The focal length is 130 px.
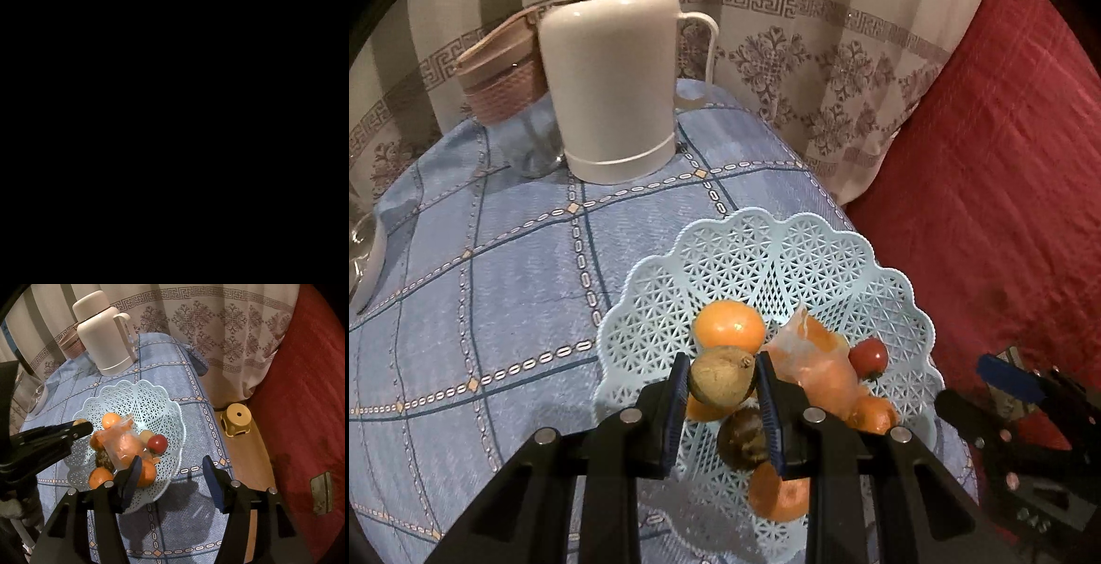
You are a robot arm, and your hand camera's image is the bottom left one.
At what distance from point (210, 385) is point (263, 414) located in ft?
1.547

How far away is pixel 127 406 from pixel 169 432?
4.06 inches

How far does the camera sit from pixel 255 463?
2.586ft

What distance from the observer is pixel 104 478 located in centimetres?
15.9

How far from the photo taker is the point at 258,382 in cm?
71.4

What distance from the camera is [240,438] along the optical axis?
0.903 metres

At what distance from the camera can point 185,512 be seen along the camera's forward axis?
0.531 feet

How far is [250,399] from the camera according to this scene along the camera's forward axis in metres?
0.916

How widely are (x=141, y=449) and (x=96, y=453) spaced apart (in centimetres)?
10.9

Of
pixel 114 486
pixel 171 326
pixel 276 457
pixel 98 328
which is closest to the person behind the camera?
pixel 114 486

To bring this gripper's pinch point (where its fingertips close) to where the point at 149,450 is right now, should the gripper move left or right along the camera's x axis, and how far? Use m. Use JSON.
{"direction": "left", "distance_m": 0.033}

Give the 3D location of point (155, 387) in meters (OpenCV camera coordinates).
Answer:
(-0.025, -0.060, 0.208)

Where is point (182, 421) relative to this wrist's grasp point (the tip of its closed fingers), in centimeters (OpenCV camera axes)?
(1.3, -4.1, 4.3)

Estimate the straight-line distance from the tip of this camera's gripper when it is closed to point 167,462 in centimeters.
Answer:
5.1

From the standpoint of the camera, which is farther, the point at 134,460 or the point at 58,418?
the point at 58,418

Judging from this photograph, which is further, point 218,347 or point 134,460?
point 218,347

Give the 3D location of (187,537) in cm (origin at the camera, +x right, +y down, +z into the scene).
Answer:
(2.5, 16.4, 14.1)

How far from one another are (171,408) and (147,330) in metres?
0.457

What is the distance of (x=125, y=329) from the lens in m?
0.252

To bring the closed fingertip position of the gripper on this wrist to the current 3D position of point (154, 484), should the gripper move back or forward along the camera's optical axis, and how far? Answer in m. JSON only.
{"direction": "forward", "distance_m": 0.035}

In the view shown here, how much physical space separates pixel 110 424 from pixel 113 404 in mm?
50

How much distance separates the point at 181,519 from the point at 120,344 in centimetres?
38.9

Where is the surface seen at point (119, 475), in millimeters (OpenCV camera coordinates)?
(-38, 38, 89)

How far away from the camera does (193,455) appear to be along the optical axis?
0.660 ft

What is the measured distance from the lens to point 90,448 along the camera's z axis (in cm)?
22.1

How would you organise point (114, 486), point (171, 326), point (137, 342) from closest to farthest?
point (114, 486) → point (137, 342) → point (171, 326)

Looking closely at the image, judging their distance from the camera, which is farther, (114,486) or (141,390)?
(141,390)
